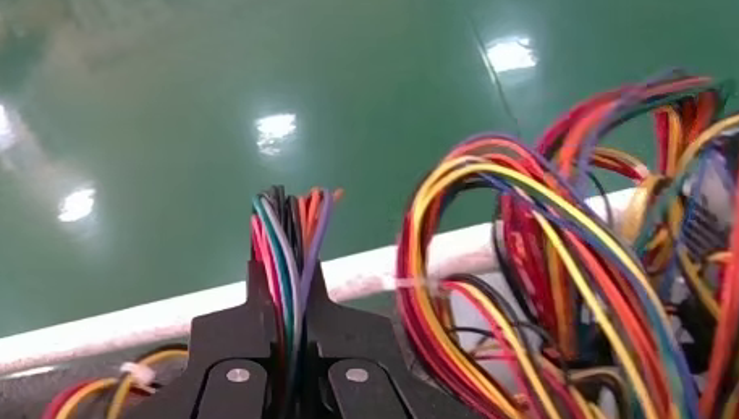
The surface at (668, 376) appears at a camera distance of 197 mm.
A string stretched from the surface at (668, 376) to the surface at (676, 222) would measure 79 mm.
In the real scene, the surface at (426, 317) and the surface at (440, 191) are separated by 40 mm, point to point.
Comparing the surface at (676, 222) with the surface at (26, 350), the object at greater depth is the surface at (26, 350).
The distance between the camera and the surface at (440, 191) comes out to 229 mm.
